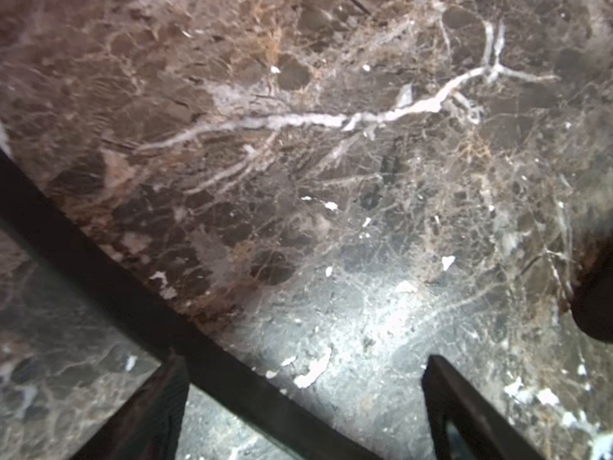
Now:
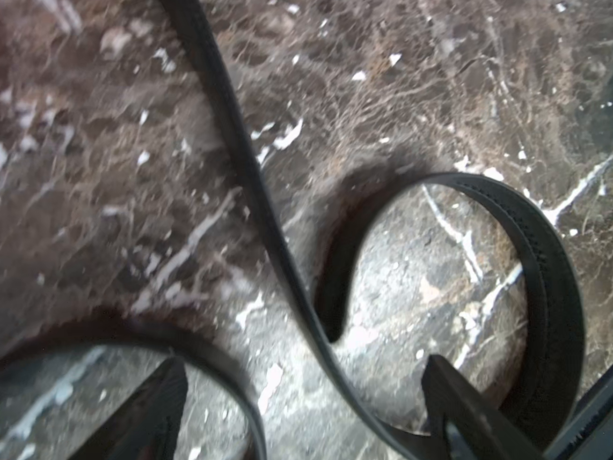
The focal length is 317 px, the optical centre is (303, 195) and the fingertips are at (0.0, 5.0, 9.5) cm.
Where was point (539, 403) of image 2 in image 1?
out of view
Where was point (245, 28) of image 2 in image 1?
[270, 234]
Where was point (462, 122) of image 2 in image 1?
[518, 336]
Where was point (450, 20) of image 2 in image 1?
[516, 209]
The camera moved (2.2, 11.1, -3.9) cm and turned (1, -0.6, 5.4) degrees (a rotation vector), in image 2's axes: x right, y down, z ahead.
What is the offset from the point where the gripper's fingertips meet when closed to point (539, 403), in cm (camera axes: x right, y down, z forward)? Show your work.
In image 1: out of view, so can't triangulate
Depth ≈ 20.4 cm
Right of the camera ≈ 15.3 cm
Down from the camera ≈ 12.6 cm
Offset = (right, down, depth) - fingertips = (15.3, 12.6, 20.4) - (0.0, 5.0, 9.5) = (15.3, 7.6, 10.9) cm
Between the fingers? no
